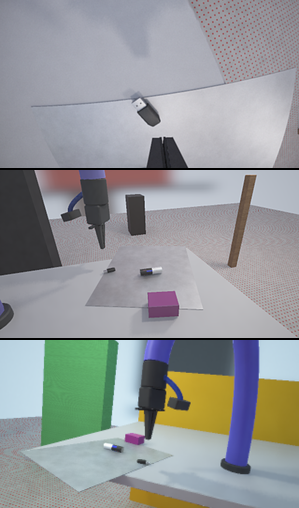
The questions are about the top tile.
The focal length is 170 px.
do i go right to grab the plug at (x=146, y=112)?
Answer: Nope.
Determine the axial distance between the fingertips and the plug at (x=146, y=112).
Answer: ~6.9 centimeters.
